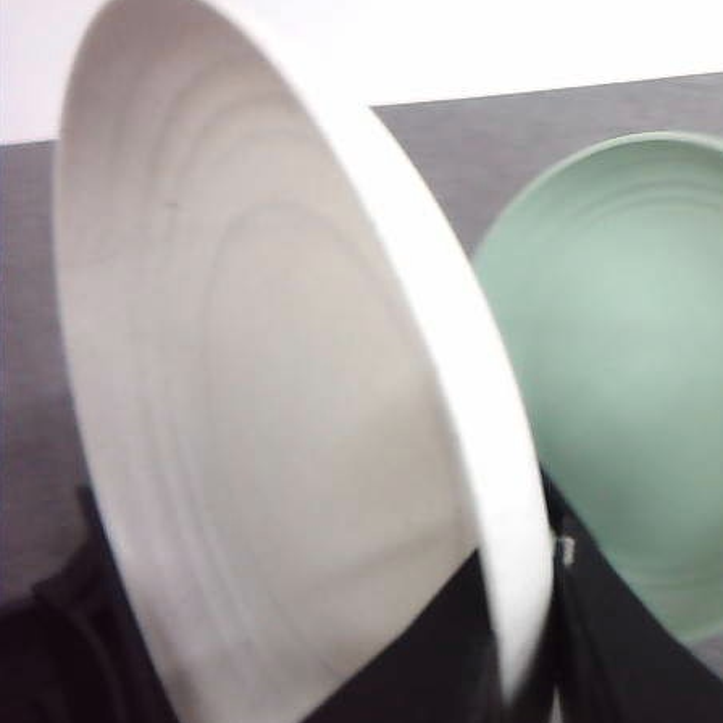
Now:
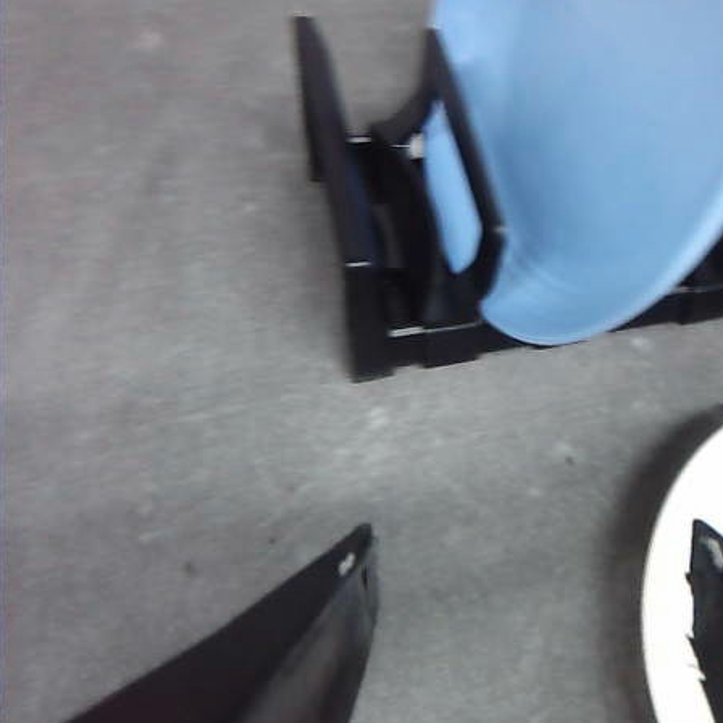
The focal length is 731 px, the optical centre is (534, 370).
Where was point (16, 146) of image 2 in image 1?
out of view
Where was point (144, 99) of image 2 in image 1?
out of view
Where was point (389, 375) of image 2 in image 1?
out of view
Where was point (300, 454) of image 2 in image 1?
out of view
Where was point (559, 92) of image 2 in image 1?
out of view
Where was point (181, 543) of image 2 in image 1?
out of view
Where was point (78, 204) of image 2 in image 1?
out of view
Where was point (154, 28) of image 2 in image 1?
out of view
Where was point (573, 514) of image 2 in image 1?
out of view
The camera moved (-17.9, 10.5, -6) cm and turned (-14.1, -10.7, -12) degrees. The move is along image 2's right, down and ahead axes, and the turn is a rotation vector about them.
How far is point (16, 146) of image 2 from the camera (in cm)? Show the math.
In image 1: out of view, so can't triangulate
Depth by eye ≈ 32.7 cm
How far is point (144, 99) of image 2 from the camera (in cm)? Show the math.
In image 1: out of view, so can't triangulate
Depth by eye ≈ 35.2 cm
